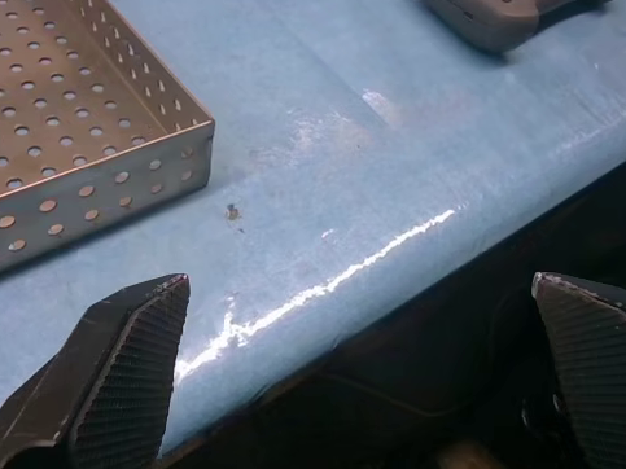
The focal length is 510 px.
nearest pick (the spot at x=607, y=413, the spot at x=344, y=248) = spot at x=607, y=413
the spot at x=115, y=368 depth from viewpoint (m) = 0.069
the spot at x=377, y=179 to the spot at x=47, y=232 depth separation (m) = 0.062
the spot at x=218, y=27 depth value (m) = 0.297
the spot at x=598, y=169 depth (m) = 0.284
